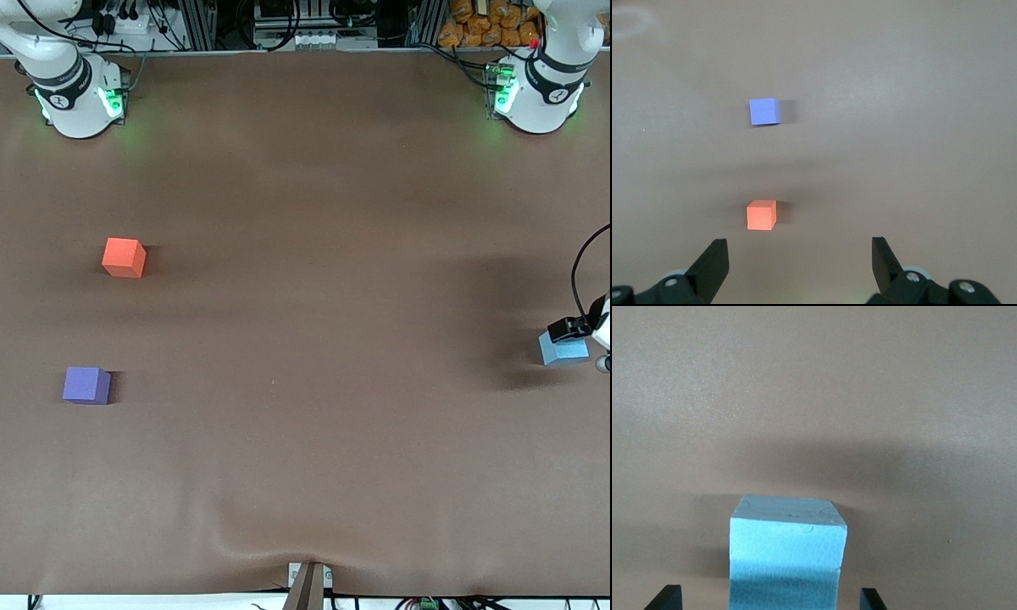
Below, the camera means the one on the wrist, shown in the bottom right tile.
Input: The gripper should point straight at the blue block at pixel (786,558). How far must it move in each in-plane direction? In centimetres, please.
Output: right: 0.8; up: 2.8
Input: From where this photo was taken, how far away is the blue block at pixel (786,558)? In centimetres, please.
Output: 15.6
